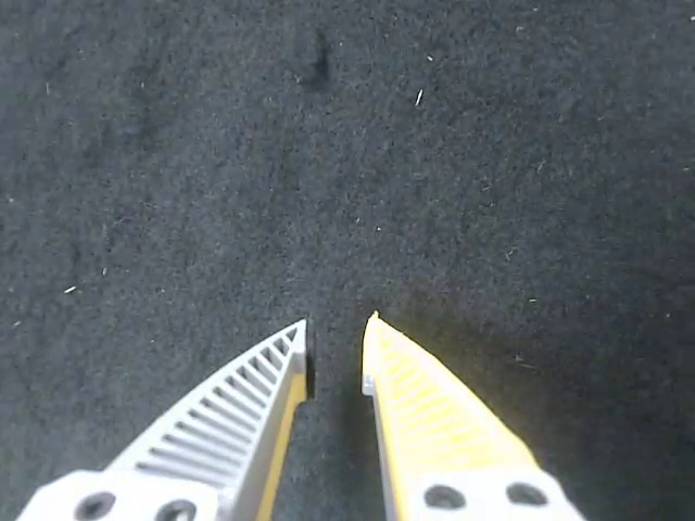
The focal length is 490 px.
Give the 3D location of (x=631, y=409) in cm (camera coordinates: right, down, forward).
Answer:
(8.1, 4.3, 13.6)

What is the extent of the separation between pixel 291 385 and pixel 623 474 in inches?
3.74

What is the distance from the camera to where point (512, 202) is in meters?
0.150

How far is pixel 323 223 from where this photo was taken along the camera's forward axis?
6.07 inches

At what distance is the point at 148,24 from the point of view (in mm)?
175

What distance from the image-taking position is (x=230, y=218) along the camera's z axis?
15.7 cm

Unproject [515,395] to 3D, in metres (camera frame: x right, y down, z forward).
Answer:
(0.050, 0.040, 0.139)

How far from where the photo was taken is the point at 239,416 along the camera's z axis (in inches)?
3.71

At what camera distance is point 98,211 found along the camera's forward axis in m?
0.162

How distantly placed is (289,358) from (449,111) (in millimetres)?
95

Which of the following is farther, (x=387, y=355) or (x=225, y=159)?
(x=225, y=159)

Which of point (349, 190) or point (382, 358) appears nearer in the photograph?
point (382, 358)

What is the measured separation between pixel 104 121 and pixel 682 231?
0.185 m

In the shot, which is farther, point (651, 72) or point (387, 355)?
point (651, 72)

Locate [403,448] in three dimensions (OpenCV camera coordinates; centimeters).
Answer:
(1.2, 3.4, 8.7)

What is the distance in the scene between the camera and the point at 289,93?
0.164 metres

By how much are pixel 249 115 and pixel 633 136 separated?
0.120 metres

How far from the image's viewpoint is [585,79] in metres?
0.155

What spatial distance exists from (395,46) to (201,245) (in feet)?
0.299

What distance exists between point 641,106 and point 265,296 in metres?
0.129

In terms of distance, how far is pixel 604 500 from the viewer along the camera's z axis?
5.20 inches
